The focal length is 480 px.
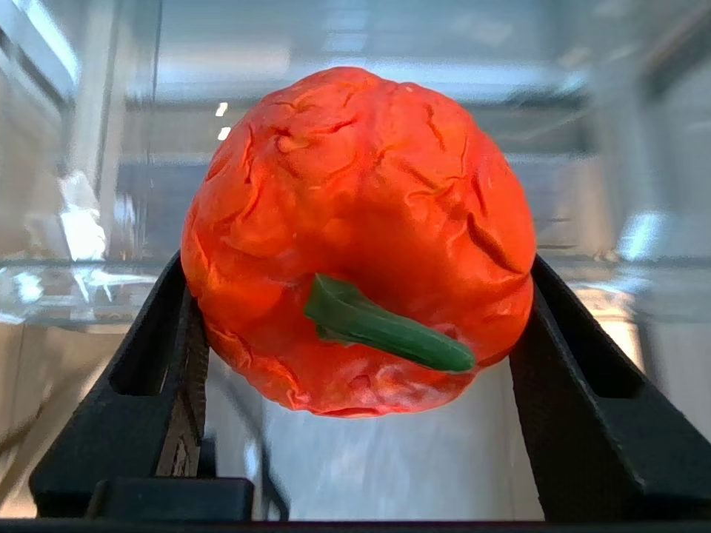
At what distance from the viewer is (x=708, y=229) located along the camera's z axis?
0.347 m

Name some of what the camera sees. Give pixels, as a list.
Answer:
- red pepper (358, 243)

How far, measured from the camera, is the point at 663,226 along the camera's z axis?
38.0 centimetres

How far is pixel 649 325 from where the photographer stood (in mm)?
414

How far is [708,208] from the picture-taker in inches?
13.67
